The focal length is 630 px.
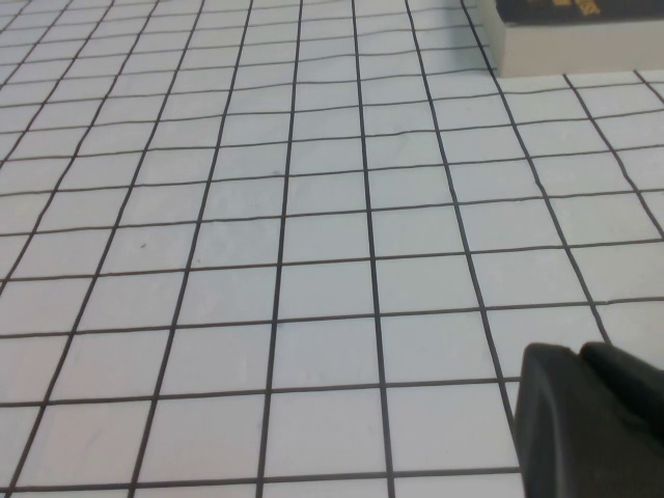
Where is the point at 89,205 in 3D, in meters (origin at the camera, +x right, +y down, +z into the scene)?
(-0.157, -0.032, 0.409)

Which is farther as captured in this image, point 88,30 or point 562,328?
point 88,30

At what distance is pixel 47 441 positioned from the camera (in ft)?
0.92

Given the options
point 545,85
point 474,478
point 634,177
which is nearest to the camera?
point 474,478

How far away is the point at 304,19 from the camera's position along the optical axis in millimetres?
592

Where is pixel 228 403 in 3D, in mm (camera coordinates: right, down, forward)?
(-47, 65, 280)

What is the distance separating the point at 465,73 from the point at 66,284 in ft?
1.04

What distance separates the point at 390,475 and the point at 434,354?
6.2 centimetres

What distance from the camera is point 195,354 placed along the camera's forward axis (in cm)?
30.4

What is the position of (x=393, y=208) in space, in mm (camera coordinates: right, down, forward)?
(35, -28, 368)

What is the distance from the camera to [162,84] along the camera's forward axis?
0.52 meters

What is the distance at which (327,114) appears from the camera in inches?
18.02

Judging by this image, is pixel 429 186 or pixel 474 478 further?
pixel 429 186

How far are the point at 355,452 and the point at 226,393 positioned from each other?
0.07 metres

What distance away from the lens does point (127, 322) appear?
0.33 meters

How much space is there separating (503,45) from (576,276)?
0.706ft

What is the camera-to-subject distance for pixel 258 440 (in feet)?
0.86

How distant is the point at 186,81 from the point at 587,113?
312 millimetres

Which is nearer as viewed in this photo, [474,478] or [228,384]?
[474,478]

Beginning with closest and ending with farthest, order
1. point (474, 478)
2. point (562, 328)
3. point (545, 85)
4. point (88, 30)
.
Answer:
point (474, 478)
point (562, 328)
point (545, 85)
point (88, 30)

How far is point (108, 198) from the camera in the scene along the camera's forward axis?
0.41 metres

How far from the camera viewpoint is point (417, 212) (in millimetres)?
362

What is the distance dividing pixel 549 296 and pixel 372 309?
0.08 metres
